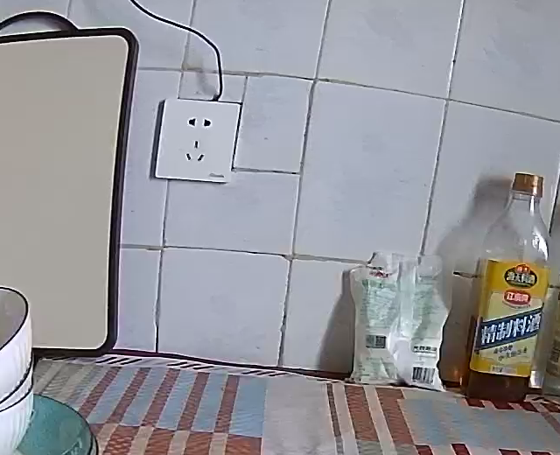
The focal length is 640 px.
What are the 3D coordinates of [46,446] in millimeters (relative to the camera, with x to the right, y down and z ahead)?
(-178, 148, 441)

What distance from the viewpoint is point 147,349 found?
775mm

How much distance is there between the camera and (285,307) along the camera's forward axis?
766mm

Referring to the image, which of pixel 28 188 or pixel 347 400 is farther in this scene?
pixel 28 188

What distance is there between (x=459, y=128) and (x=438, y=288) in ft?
0.628

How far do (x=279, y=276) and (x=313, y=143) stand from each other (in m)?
0.158

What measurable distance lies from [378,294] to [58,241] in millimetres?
374

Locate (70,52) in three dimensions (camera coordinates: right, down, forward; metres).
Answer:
(-0.248, -0.212, 0.719)

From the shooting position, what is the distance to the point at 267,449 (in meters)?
0.536

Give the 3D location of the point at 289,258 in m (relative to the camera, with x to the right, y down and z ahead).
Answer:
(0.011, 0.036, 0.761)

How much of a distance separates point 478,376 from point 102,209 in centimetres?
46.5

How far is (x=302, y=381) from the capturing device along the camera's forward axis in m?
0.717

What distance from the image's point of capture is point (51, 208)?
28.42 inches

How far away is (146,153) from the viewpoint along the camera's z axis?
750 millimetres

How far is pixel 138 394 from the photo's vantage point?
0.639 metres

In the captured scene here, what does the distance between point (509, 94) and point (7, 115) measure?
0.585 m

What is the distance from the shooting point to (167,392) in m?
0.651

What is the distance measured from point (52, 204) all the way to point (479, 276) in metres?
0.505

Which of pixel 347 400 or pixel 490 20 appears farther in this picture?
pixel 490 20

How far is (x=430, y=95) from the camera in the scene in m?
0.736

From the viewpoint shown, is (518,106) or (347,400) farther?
(518,106)
